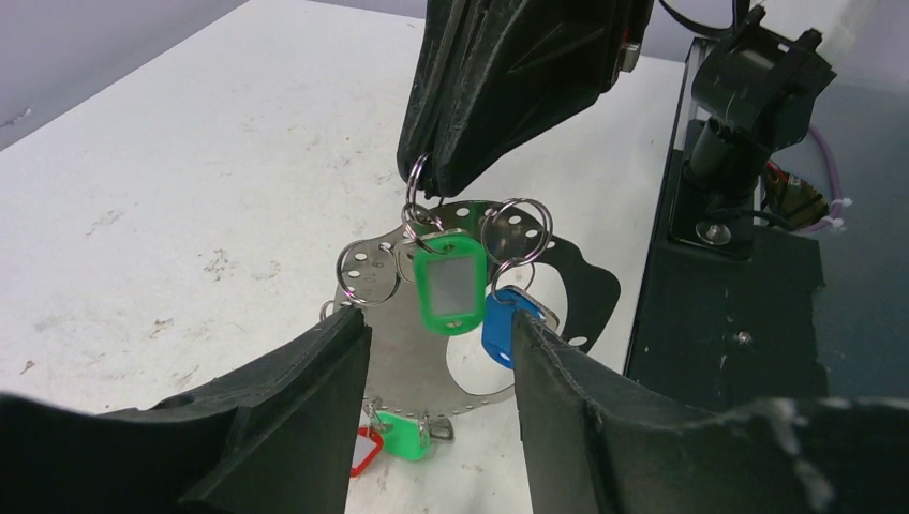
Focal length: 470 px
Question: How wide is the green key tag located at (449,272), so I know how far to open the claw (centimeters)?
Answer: Maybe 2.1 centimeters.

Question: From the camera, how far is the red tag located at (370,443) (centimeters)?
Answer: Estimated at 30.8 centimeters.

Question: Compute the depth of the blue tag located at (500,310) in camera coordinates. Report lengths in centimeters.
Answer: It's 15.1 centimeters away.

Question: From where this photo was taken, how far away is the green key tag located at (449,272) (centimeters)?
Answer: That's 14.0 centimeters.

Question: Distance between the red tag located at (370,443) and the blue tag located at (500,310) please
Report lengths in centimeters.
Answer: About 20.1 centimeters, straight-line.

